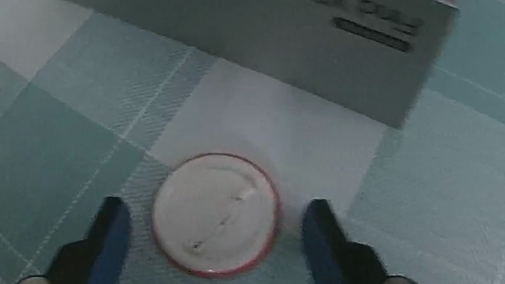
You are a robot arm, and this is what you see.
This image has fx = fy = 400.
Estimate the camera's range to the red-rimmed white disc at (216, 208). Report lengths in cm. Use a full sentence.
From the lens, the red-rimmed white disc at (216, 208) is about 12.9 centimeters away.
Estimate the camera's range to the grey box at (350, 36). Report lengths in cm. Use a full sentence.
From the lens, the grey box at (350, 36) is about 11.3 centimeters away.
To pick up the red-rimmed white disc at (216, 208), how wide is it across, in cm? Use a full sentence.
The width of the red-rimmed white disc at (216, 208) is 4.1 centimeters.
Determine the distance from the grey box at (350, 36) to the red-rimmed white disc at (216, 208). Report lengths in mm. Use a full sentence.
The segment joining the grey box at (350, 36) and the red-rimmed white disc at (216, 208) has a length of 69 millimeters.
